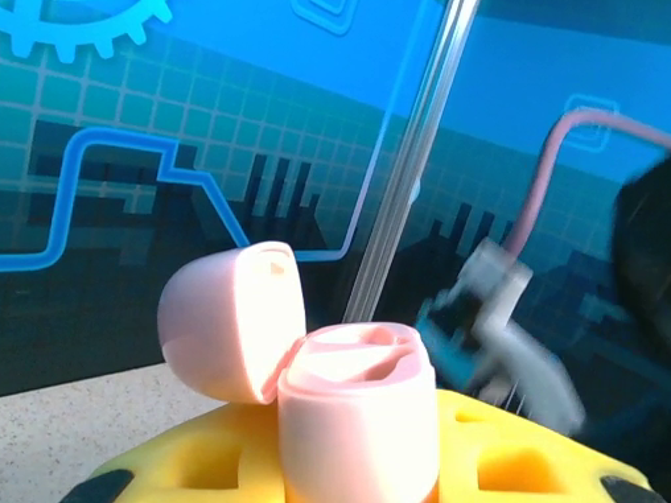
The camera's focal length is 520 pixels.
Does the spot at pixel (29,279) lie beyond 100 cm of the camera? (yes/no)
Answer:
no
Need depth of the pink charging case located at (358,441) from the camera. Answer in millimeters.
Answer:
The pink charging case located at (358,441) lies at roughly 57 mm from the camera.
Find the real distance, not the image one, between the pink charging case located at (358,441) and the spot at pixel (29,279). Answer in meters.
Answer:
The estimated distance from the spot at pixel (29,279) to the pink charging case located at (358,441) is 0.563 m.
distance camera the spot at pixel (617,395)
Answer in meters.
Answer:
The camera sees the spot at pixel (617,395) at a depth of 0.705 m.
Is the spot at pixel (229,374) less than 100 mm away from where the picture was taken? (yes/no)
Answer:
yes
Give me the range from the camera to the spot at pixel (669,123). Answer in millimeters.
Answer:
The distance between the lens and the spot at pixel (669,123) is 655 mm.
